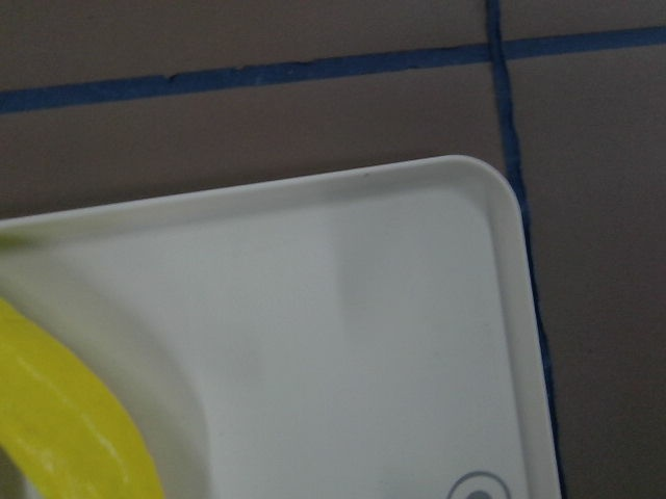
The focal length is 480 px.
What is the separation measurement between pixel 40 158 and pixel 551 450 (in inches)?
11.20

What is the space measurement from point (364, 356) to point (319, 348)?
2.2cm

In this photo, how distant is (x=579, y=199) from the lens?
10.27 inches

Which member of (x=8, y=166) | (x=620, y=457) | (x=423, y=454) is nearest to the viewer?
(x=8, y=166)

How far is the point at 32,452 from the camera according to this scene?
0.18 meters

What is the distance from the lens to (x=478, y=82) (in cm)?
25.2

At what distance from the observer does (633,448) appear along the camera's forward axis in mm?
263

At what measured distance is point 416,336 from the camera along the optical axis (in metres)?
0.24

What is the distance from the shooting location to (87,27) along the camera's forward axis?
220 millimetres

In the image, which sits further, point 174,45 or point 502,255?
point 502,255

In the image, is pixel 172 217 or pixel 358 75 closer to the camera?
pixel 172 217

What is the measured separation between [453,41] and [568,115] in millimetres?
75

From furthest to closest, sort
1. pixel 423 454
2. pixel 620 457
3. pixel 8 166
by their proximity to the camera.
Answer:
pixel 620 457 → pixel 423 454 → pixel 8 166

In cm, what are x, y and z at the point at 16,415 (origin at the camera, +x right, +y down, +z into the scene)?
(-11.9, 6.1, 18.0)

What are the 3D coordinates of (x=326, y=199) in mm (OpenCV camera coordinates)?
(-4, -26, 234)

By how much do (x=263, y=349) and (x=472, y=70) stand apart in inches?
6.99

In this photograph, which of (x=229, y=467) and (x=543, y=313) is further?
(x=543, y=313)

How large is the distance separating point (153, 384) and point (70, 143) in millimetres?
115

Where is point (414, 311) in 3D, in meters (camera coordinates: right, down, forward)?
(0.040, 0.029, 0.240)

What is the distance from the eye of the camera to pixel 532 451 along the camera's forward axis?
248mm

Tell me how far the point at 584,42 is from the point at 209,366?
0.853 feet

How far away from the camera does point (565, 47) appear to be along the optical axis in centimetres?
26.2

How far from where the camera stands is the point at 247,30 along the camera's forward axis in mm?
232
